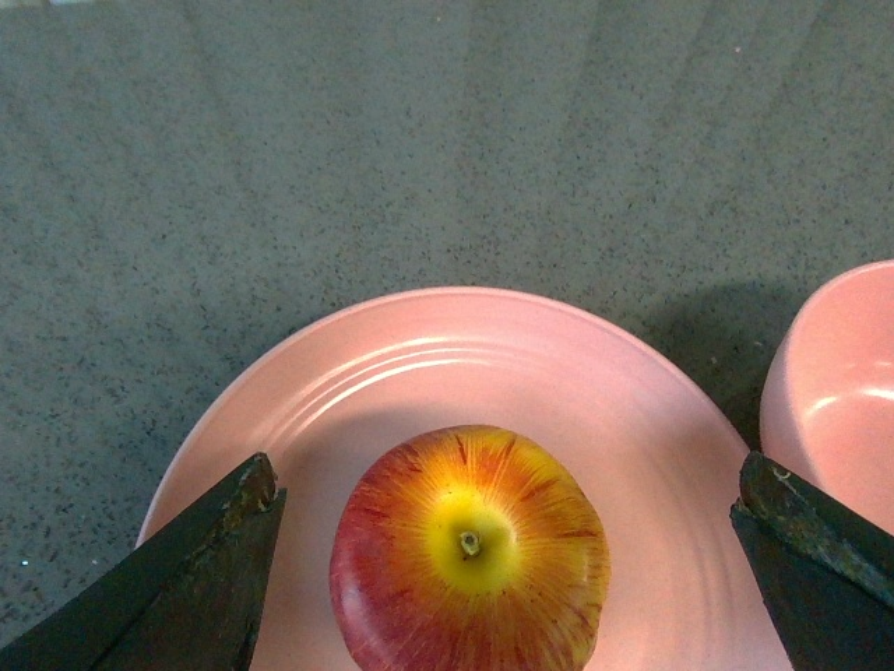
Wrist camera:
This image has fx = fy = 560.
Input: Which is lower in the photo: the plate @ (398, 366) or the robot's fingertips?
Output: the robot's fingertips
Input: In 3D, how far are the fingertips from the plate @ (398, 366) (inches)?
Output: 4.5
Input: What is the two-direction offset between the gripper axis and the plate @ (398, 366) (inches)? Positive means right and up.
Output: (-1.1, -1.8)
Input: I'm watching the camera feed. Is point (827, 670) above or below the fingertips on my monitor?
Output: below
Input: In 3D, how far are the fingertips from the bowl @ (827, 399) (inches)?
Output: 7.3
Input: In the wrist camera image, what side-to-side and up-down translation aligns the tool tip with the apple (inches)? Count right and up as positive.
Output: (-0.1, -1.4)
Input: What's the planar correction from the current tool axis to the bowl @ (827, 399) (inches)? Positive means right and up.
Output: (5.6, -2.4)
